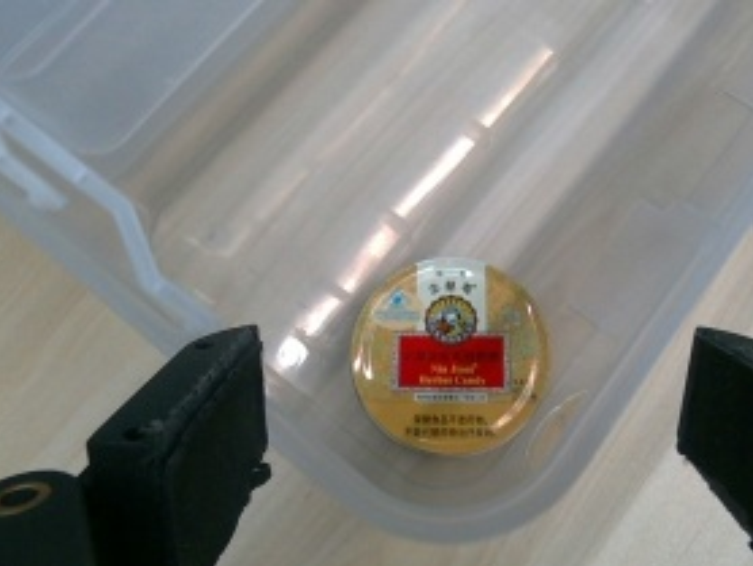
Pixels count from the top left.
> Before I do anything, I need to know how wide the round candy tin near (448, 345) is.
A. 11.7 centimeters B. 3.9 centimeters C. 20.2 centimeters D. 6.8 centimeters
D
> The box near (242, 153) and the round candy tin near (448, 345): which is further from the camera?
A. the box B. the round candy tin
A
